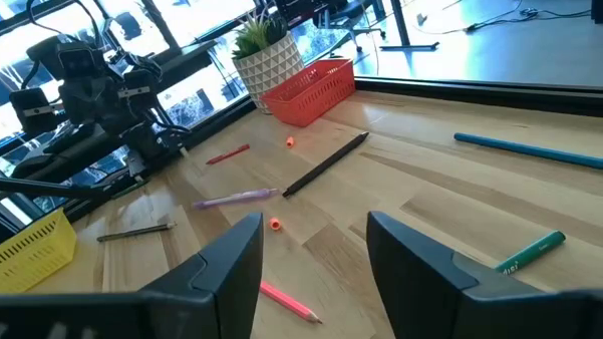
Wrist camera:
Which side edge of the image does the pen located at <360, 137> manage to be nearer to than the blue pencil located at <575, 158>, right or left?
left

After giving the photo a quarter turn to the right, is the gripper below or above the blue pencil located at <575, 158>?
above

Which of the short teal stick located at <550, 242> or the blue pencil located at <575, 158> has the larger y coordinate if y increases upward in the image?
the blue pencil

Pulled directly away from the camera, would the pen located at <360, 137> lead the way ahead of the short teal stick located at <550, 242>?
yes

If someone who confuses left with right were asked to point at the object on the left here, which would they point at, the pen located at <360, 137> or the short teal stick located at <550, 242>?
the short teal stick

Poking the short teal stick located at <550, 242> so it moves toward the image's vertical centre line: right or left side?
right

